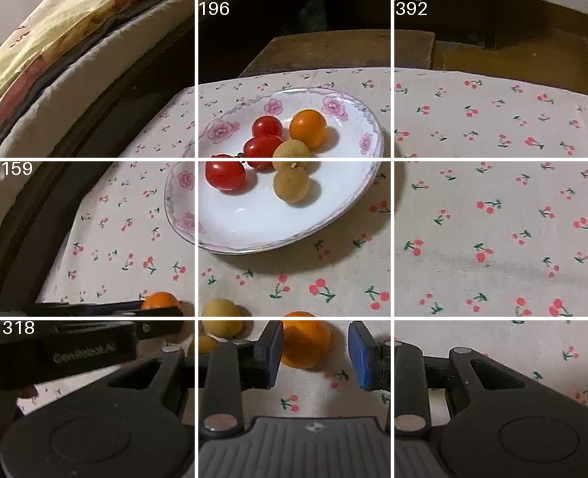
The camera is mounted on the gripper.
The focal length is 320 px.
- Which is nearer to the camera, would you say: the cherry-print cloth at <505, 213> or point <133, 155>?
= cherry-print cloth at <505, 213>
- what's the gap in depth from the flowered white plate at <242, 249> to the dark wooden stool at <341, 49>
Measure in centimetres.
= 20.2
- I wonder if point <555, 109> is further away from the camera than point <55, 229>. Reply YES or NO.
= NO
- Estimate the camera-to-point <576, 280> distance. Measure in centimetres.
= 14.9
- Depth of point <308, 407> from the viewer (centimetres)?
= 17.2
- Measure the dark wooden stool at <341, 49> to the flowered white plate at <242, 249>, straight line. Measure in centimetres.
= 35.9
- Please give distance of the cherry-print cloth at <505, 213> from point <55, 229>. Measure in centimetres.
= 46.9
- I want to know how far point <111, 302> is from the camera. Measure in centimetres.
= 25.9
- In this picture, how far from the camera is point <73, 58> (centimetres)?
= 31.0
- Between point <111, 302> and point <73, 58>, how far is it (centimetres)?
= 33.8
